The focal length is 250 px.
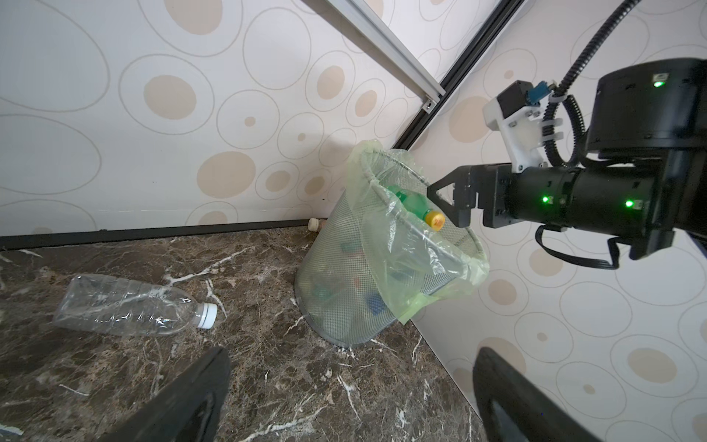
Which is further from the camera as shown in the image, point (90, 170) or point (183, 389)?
point (90, 170)

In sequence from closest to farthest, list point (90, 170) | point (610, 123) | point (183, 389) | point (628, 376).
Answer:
1. point (183, 389)
2. point (610, 123)
3. point (90, 170)
4. point (628, 376)

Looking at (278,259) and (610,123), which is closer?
(610,123)

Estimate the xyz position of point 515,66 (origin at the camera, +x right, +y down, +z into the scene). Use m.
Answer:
(0.375, -0.328, 0.559)

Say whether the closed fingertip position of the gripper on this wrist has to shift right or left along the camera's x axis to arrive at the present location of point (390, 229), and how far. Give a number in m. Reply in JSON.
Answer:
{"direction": "right", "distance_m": 0.052}

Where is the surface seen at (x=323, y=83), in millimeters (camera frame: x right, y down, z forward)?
(-49, -230, 441)

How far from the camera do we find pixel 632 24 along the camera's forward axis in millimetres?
450

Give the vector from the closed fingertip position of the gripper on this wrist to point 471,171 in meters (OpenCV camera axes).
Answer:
(0.135, -0.102, 0.180)

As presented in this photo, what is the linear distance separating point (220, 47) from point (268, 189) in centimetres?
28.0

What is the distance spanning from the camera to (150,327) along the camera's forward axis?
0.975 feet

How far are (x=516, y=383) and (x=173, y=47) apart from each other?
41.3 centimetres

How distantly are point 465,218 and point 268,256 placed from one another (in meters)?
0.392

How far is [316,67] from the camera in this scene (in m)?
0.412

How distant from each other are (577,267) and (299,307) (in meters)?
0.573

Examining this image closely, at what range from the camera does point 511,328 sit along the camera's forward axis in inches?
23.03

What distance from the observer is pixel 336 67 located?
1.420 ft

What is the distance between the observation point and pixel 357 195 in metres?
0.363

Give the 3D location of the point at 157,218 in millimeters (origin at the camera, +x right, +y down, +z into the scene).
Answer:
(-339, -4, 434)

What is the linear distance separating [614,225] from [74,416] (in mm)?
523

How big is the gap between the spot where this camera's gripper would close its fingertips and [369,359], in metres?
0.453

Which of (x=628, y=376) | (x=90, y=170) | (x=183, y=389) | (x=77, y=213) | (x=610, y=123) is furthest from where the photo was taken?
(x=628, y=376)

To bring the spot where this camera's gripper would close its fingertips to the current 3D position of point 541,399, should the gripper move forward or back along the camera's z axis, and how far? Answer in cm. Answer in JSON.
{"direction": "back", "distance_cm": 2.7}

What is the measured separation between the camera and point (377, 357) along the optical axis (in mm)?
509

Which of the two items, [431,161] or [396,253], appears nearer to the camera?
[396,253]

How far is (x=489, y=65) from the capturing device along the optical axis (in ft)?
1.938

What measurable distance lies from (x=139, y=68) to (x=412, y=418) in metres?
0.650

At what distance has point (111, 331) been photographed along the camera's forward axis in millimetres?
276
